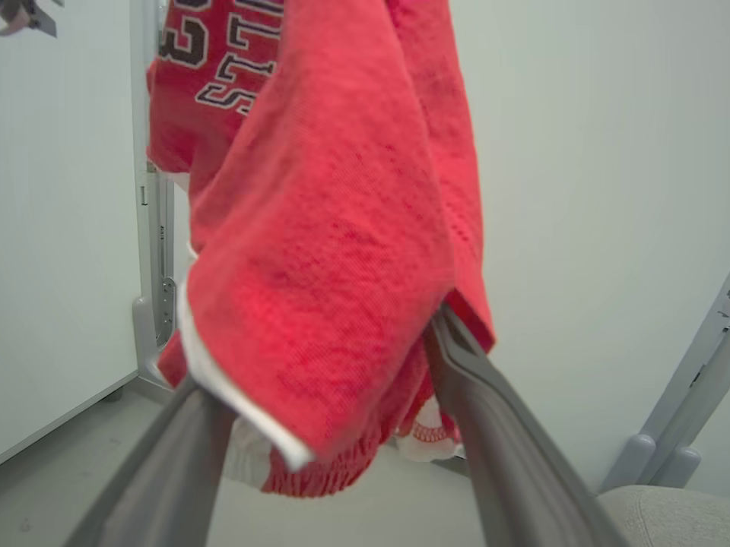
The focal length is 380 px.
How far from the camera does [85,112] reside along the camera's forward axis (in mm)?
501

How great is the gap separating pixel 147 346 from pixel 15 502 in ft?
1.053

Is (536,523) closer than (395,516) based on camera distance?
Yes

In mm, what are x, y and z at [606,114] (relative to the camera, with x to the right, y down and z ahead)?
(330, -218, 530)

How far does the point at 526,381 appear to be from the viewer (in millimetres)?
672

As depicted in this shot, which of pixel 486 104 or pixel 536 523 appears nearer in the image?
pixel 536 523

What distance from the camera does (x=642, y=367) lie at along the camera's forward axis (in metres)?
0.615

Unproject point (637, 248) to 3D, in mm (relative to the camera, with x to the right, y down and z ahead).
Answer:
(398, -36, 572)

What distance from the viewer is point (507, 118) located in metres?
0.561

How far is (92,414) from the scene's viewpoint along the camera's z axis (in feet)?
2.357

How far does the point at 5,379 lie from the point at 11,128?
0.358m

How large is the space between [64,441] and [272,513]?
1.404 ft

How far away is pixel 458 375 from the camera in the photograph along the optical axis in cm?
8.2

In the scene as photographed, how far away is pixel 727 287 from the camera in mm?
557

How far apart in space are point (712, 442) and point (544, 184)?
0.498 meters

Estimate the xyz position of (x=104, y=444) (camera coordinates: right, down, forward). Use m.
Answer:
(-0.500, 0.330, 0.664)

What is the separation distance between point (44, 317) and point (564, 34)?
85.5 centimetres

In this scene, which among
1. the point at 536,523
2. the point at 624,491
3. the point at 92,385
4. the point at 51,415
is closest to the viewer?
the point at 536,523

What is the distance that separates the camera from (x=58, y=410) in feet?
1.924

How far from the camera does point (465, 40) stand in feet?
1.761

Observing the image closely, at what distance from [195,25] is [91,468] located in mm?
787

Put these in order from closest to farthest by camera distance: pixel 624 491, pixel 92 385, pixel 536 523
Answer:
1. pixel 536 523
2. pixel 624 491
3. pixel 92 385

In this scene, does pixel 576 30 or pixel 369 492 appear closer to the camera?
pixel 576 30
